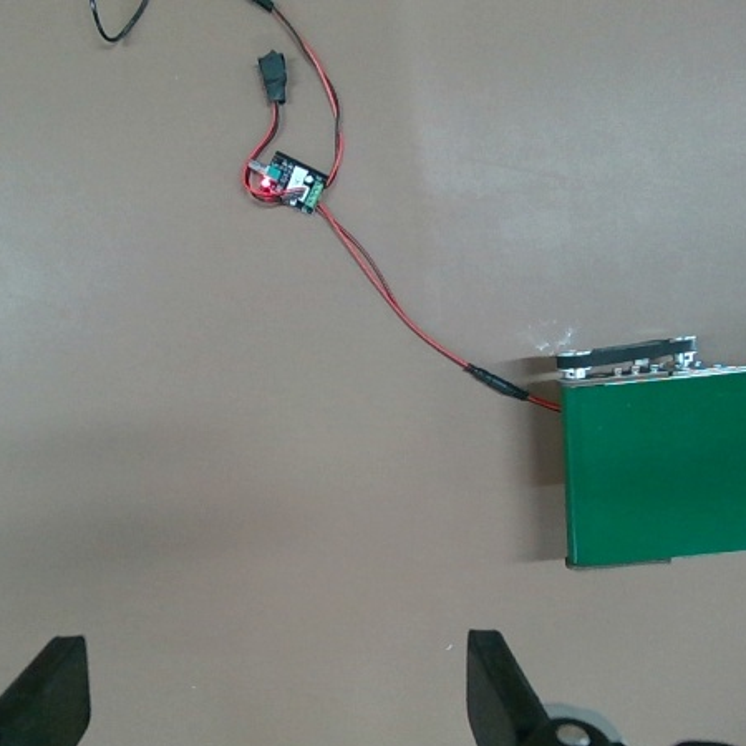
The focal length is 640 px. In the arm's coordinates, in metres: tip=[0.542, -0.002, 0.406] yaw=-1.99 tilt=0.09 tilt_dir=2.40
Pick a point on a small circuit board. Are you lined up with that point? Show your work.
Small circuit board: at (295, 181)
Going straight down, the gripper lands at: (323, 394)
Offset right in the image ≈ -0.019 m
Offset up in the image ≈ 0.180 m
Image right, in the arm's axes = (cos(yaw), sin(yaw)) = (cos(-1.99), sin(-1.99)) = (-0.407, -0.913)
Image up, in the arm's axes = (-sin(yaw), cos(yaw)) = (0.913, -0.407)
Move = offset right * image right + offset up * image up = -0.019 * (-0.407, -0.913) + 0.180 * (0.913, -0.407) = (0.172, -0.056) m
New position = tip + move = (0.542, -0.002) + (0.172, -0.056) = (0.714, -0.058) m
Length of the move = sqrt(0.172^2 + (-0.056)^2) = 0.181 m
Lined up (within 0.02 m)? 0.181 >= 0.02, so no
